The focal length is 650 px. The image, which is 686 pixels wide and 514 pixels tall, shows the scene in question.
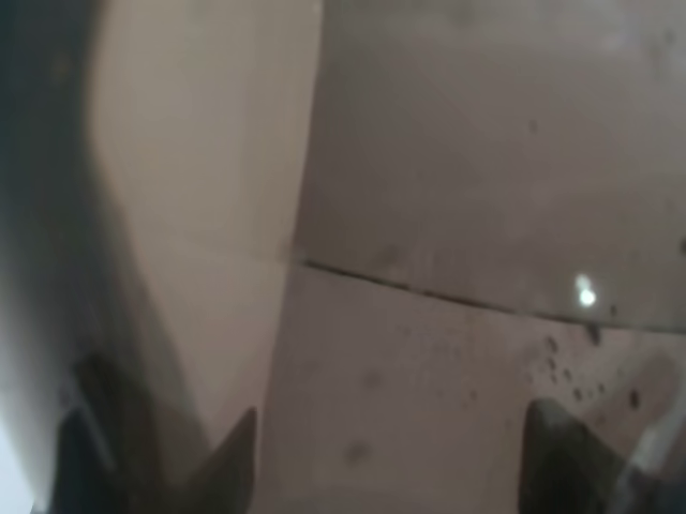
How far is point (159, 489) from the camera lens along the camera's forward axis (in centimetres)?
9.1

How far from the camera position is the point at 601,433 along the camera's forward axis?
11.23 inches

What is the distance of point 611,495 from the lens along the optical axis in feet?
0.283
